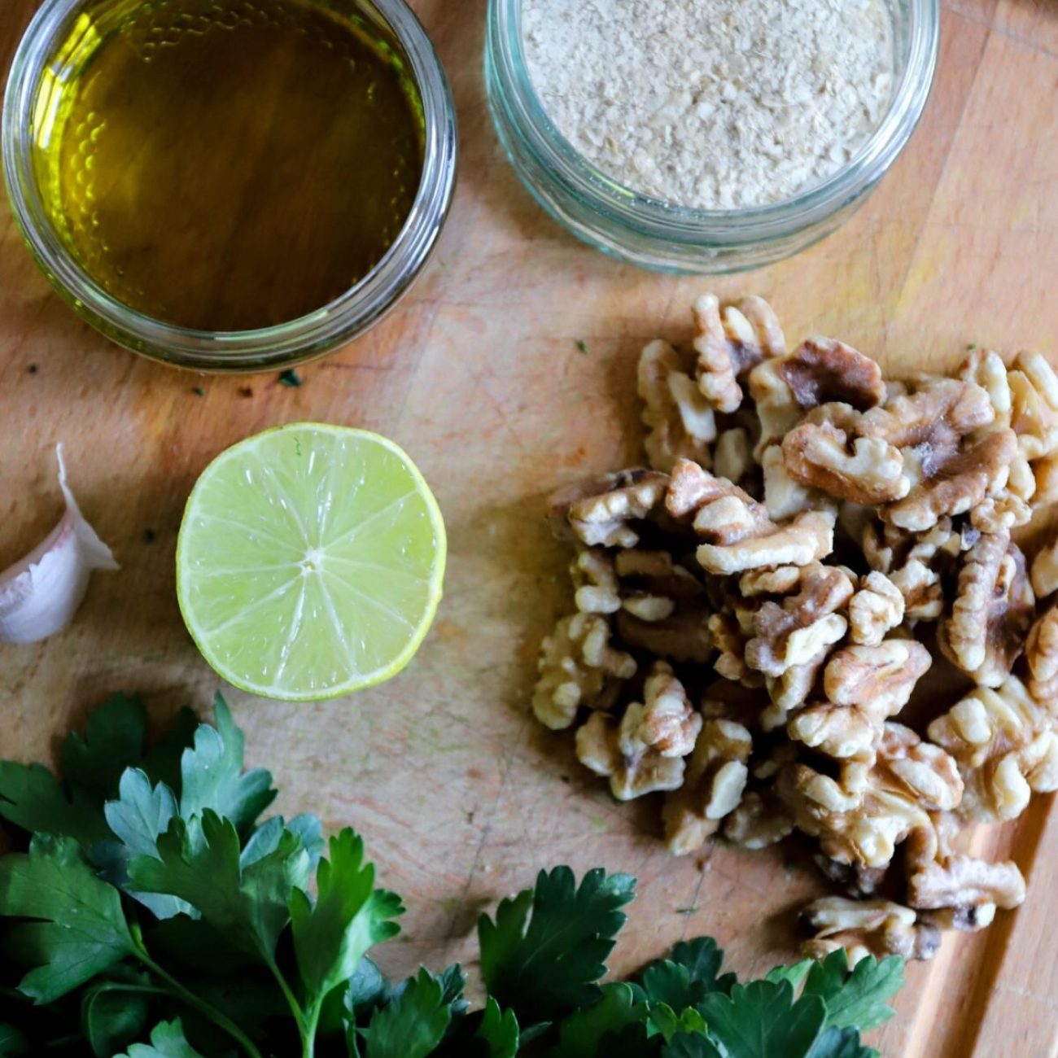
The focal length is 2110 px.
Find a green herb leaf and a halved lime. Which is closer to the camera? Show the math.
Green herb leaf: pixel (341, 917), depth ≈ 33.9 cm
Halved lime: pixel (310, 561), depth ≈ 37.4 cm
Depths: 33.9 < 37.4
Closer: green herb leaf
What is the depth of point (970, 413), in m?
0.38
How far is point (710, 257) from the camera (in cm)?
38.7
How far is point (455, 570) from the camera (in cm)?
39.3
